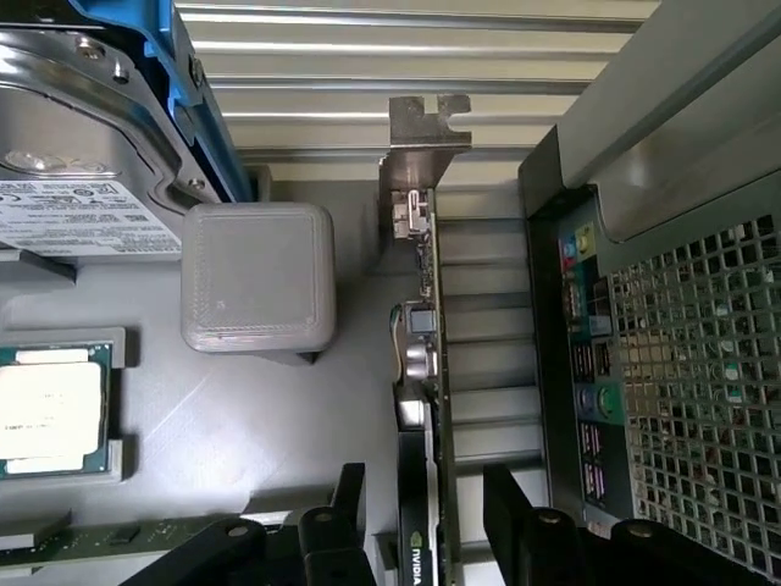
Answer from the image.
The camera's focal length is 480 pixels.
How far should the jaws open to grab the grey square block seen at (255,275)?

2.8 centimetres

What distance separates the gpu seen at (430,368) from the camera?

14.8 centimetres

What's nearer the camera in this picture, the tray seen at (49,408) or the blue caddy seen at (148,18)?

The blue caddy

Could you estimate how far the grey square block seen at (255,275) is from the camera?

8.8 centimetres

